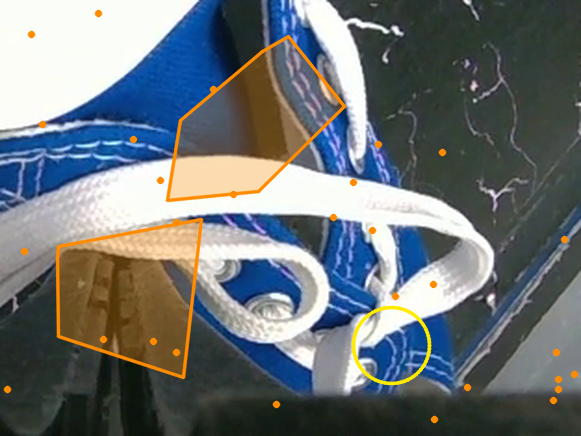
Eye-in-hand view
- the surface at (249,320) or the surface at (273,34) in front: the surface at (273,34)
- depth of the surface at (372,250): 16.5 cm
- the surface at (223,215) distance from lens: 13.3 cm
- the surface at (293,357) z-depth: 17.0 cm
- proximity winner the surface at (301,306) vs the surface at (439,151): the surface at (301,306)
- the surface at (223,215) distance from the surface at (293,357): 4.8 cm
